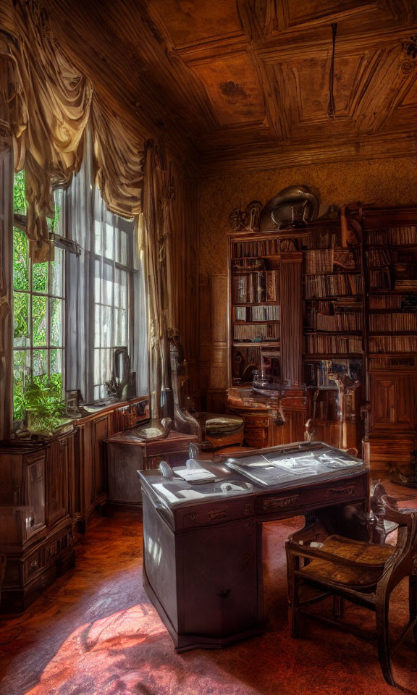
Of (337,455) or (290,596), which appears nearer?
(290,596)

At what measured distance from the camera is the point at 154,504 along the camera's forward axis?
7.48 feet

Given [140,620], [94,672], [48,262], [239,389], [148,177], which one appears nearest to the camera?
[94,672]

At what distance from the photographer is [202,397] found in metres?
6.32

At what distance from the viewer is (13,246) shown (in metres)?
2.92

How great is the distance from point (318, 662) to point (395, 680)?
0.32 metres

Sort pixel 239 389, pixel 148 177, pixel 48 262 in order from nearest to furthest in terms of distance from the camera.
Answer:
pixel 48 262
pixel 148 177
pixel 239 389

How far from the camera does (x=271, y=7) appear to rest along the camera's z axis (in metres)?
3.60

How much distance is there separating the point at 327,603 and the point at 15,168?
3.12 m

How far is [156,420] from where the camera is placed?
14.5ft

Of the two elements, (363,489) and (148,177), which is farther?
(148,177)

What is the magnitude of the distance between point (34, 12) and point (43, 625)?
144 inches

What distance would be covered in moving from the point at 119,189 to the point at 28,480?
9.02 ft

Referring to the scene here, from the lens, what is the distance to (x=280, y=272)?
566 cm

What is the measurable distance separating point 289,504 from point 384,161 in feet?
16.8

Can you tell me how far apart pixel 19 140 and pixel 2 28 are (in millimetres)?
578

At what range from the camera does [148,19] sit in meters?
3.67

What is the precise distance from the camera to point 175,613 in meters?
2.05

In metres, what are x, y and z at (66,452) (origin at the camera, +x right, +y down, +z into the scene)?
(-1.02, 0.75, 3.24)

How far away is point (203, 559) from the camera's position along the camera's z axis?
2.06m

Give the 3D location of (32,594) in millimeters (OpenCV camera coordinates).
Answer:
(-1010, 1418, 2582)

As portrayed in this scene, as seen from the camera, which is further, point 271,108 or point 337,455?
point 271,108

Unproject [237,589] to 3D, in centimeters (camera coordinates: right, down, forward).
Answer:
(14, 115, 213)
